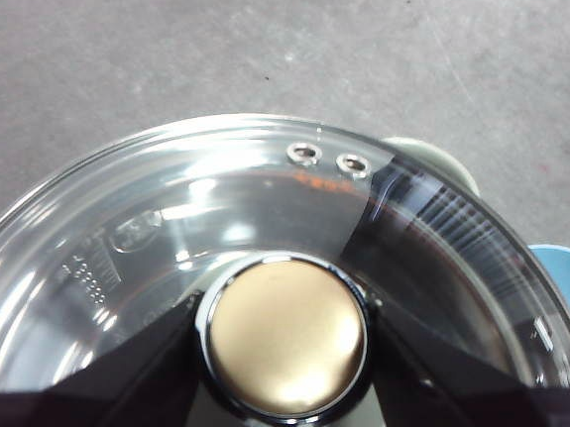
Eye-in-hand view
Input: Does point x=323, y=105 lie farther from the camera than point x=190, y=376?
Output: yes
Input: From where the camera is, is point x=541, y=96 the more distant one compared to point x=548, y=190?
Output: yes
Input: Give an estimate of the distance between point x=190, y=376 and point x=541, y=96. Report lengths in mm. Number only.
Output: 473
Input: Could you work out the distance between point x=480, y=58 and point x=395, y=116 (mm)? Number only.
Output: 139
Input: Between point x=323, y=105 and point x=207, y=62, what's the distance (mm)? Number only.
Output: 120
